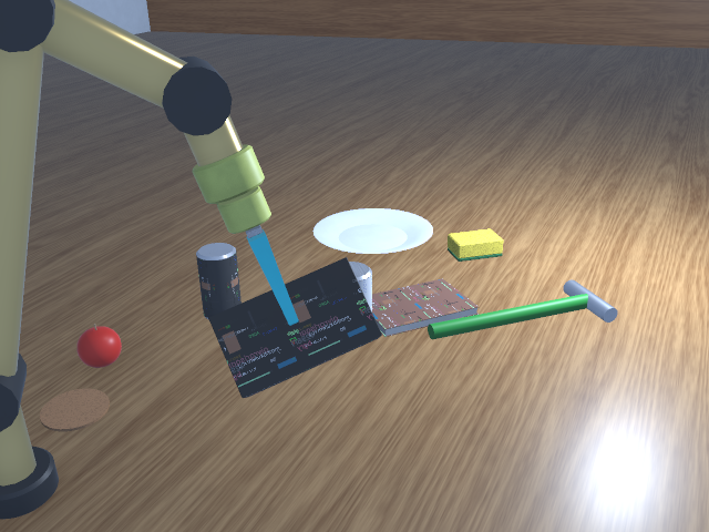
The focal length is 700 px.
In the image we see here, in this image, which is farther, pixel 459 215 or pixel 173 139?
pixel 173 139

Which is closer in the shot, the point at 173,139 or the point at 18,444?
the point at 18,444

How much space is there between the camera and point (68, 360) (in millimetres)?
1073

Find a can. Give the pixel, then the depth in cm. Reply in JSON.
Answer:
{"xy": [218, 277], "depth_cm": 113.6}

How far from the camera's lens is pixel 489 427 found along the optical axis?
36.13 inches

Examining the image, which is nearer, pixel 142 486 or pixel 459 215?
pixel 142 486

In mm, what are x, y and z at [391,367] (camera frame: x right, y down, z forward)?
(55, 151, 1047)

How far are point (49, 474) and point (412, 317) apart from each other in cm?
59.4

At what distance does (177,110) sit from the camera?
70.0cm

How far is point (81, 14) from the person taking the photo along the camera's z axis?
63.0 cm

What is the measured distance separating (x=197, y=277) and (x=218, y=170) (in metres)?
0.638

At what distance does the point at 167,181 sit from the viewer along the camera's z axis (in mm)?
1879

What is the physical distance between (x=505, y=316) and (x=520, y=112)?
1534 mm

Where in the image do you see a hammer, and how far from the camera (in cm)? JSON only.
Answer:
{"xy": [527, 313], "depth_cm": 115.1}

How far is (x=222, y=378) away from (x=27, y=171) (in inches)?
18.22

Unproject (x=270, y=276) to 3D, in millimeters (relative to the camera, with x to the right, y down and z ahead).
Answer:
(-89, 11, 741)

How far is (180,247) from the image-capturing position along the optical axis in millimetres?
1467

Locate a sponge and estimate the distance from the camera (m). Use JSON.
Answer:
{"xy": [474, 245], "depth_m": 1.372}

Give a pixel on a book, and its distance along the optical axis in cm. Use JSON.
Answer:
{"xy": [419, 306], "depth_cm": 118.7}

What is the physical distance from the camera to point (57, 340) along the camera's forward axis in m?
1.128

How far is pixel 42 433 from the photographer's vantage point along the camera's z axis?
912 millimetres
